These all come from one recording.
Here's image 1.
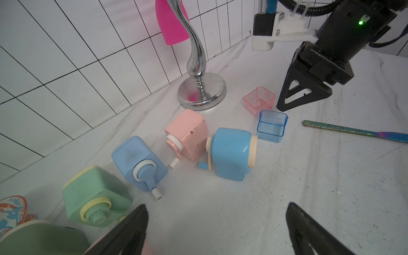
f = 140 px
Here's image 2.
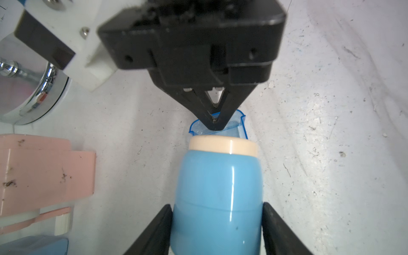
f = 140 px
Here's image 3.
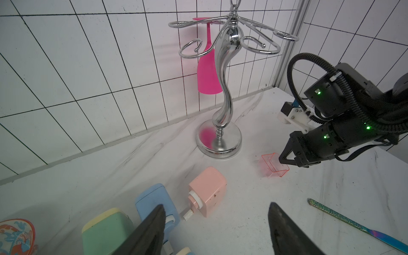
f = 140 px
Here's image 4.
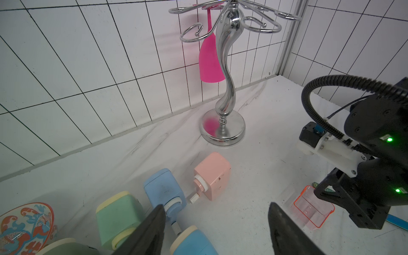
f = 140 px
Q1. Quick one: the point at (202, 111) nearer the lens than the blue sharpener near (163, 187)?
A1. No.

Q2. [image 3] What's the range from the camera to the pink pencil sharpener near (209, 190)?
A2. 26.4 cm.

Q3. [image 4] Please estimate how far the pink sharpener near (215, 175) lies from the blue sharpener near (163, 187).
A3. 9.6 cm.

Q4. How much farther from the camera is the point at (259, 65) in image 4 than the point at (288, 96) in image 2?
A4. 49.5 cm.

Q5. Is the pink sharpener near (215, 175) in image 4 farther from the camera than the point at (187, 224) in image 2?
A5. Yes.

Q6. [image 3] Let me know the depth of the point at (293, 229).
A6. 7.0 cm.

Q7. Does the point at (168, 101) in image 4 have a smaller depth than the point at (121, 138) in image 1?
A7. No.

